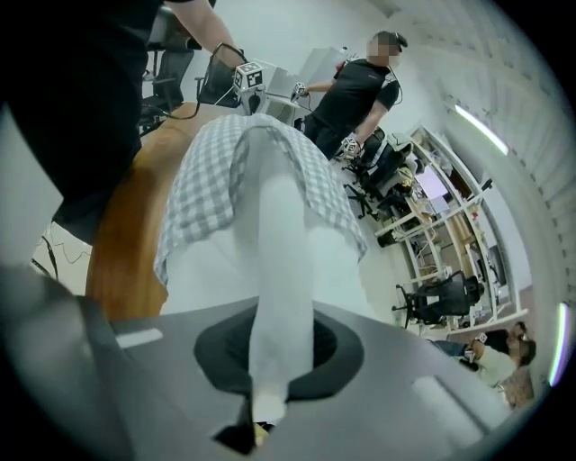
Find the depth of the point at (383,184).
148 centimetres
